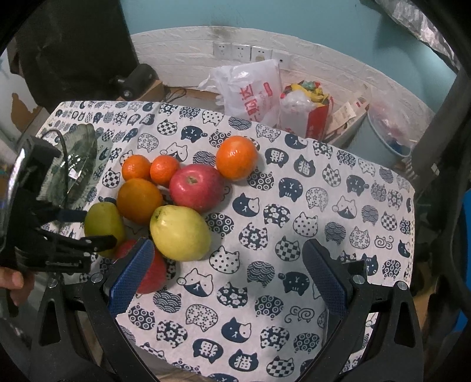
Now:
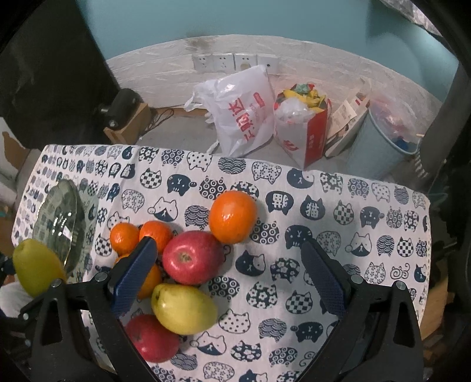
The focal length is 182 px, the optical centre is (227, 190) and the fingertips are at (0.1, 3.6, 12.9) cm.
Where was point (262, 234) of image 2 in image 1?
[259, 181]
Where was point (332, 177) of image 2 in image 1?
[323, 145]
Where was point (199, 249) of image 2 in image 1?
[205, 174]
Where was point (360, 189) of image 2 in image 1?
[347, 160]
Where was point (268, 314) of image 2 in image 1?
[258, 256]
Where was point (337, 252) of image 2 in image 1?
[325, 209]
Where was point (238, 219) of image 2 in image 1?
[242, 155]
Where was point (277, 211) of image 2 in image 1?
[274, 164]
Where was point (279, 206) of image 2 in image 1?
[276, 160]
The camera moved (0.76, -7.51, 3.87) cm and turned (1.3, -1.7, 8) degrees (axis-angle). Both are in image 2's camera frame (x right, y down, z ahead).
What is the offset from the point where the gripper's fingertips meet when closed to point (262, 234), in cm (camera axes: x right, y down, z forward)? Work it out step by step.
Match in image 1: (259, 181)
Lens distortion: small
Without the rotation = (259, 181) rotated by (-1.3, 1.7, -8) degrees = (263, 180)
Shift in y = 180 - 234 = -54 px
Pixels from centre = 180 - 190 = -10 px
Depth = (focal length × move down - pixels from centre × move ahead) / shift = (182 × (-7.51) - (-10) × 3.87) / (-54) = (-1366.82 - (-38.7)) / (-54) = -1328.12 / (-54) = 24.6 cm
Right of the camera ≈ 4.9 cm
Down from the camera ≈ 6.2 cm
From the fingertips = (right, down, depth) - fingertips = (4.9, 6.2, 24.6) - (0.1, 3.6, 12.9) = (4.8, 2.6, 11.7) cm
Would the fingertips close on that exact spot? no
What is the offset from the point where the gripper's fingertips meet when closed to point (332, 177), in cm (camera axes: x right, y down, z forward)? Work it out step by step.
Match in image 1: (323, 145)
Lens distortion: too large to triangulate
Estimated depth ≈ 23.2 cm
Right of the camera ≈ 15.2 cm
Down from the camera ≈ -1.9 cm
From the fingertips = (right, down, depth) - fingertips = (15.2, -1.9, 23.2) - (0.1, 3.6, 12.9) = (15.1, -5.5, 10.3) cm
Would the fingertips close on that exact spot? no
